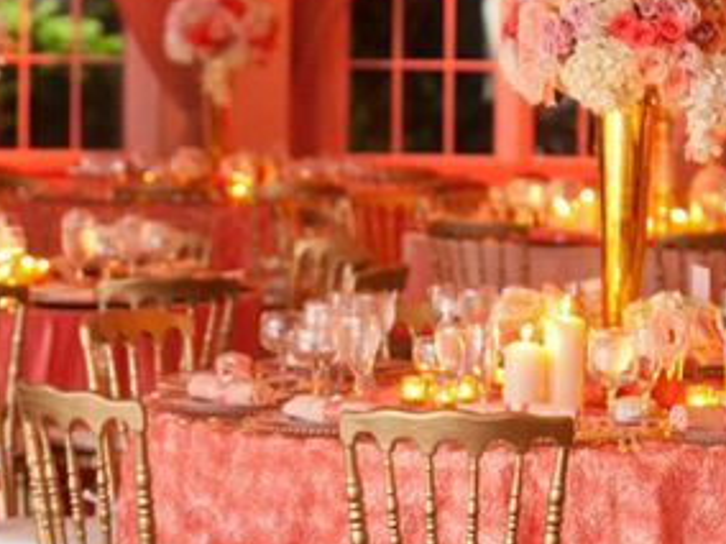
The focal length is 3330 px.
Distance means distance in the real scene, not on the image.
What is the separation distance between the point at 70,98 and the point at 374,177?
2.92 metres

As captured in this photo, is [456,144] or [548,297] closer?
[548,297]

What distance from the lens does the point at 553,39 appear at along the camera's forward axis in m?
6.84

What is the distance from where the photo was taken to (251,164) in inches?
574

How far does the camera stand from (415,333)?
7605 millimetres

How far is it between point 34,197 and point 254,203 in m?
1.11

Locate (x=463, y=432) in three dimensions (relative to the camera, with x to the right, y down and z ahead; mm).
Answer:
(171, 272, 5625)

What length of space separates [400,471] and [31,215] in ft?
29.2

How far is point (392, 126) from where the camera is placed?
1788 cm

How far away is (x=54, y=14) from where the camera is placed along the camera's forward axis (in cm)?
1758

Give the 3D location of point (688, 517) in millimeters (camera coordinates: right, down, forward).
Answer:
(585, 441, 5984)

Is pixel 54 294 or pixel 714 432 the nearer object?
pixel 714 432

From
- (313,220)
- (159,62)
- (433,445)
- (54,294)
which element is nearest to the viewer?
(433,445)

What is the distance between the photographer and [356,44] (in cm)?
1785

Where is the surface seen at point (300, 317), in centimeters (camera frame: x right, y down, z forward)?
(-13, 10, 713)

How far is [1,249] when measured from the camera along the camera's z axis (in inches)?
380

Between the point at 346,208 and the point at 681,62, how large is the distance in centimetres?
677

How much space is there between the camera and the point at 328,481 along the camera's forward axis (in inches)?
242

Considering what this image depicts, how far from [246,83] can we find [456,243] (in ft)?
16.2

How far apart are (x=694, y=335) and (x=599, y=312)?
0.45 meters

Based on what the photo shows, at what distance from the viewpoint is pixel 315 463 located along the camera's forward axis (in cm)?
615

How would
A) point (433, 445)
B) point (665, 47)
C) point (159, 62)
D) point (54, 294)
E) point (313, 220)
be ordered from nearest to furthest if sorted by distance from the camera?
point (433, 445)
point (665, 47)
point (54, 294)
point (313, 220)
point (159, 62)

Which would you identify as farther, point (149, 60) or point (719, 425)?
point (149, 60)
